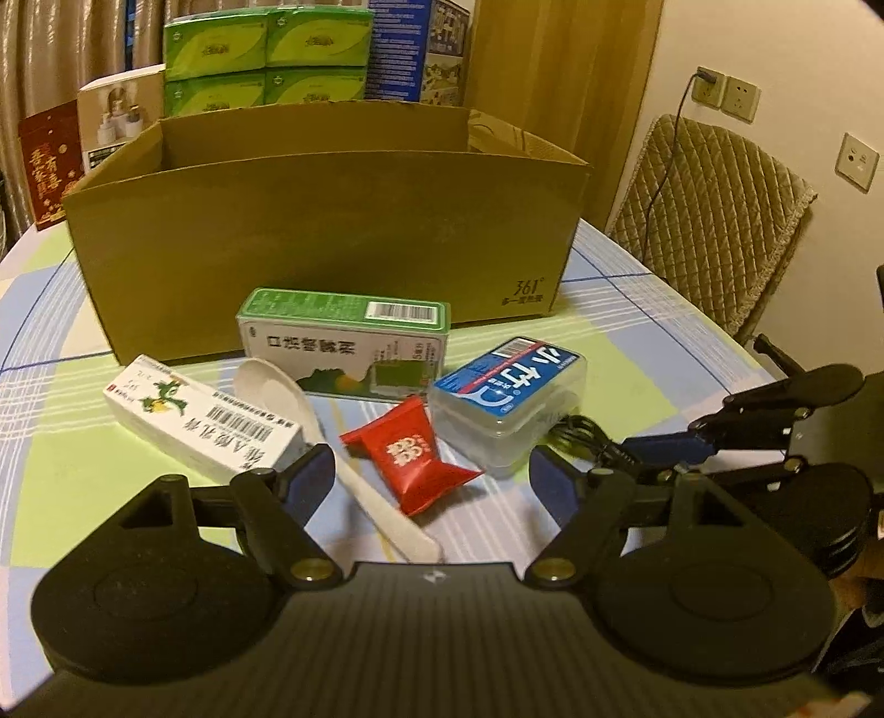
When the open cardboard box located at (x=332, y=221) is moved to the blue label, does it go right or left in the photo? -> Right.
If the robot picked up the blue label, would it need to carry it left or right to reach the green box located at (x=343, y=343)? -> Left.
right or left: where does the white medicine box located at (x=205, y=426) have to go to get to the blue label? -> Right.
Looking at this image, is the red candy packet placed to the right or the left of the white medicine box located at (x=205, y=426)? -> Right.
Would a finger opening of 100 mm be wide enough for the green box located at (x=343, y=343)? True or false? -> True.
